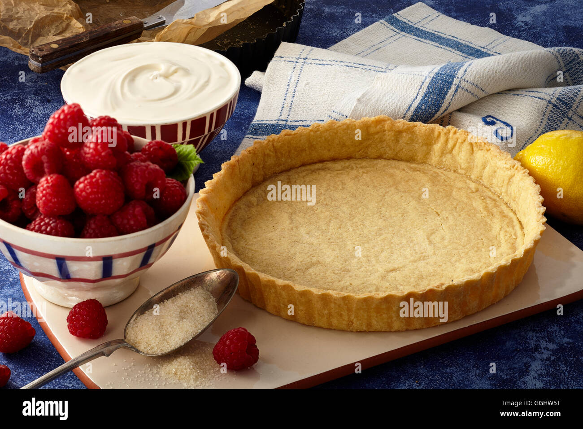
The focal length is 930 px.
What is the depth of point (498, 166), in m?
0.591
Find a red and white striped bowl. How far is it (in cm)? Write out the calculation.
Location: (183, 124)
Endpoints: (67, 103), (232, 114)
Apparent size = √((232 − 67)² + (114 − 103)²) = 165 px
Actual size ≈ 10.5 cm
Depth = focal length × actual size ÷ apparent size = 930 × 10.5 ÷ 165 = 59.2 cm
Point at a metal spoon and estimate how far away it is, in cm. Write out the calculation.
Location: (206, 281)
Endpoints: (20, 387), (235, 273)
Apparent size = √((235 − 20)² + (387 − 273)²) = 243 px
Actual size ≈ 13.4 cm
Depth = focal length × actual size ÷ apparent size = 930 × 13.4 ÷ 243 = 51.3 cm
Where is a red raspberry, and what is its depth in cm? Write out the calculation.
Location: (99, 192)
Endpoints: (75, 194), (123, 190)
Apparent size = √((123 − 75)² + (194 − 190)²) = 48 px
Actual size ≈ 2.4 cm
Depth = focal length × actual size ÷ apparent size = 930 × 2.4 ÷ 48 = 46.5 cm
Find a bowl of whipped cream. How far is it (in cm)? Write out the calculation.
Location: (157, 89)
Endpoints: (62, 79), (235, 100)
Apparent size = √((235 − 62)² + (100 − 79)²) = 174 px
Actual size ≈ 11.4 cm
Depth = focal length × actual size ÷ apparent size = 930 × 11.4 ÷ 174 = 60.9 cm
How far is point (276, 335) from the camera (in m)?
0.502
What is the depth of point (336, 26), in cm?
85.2
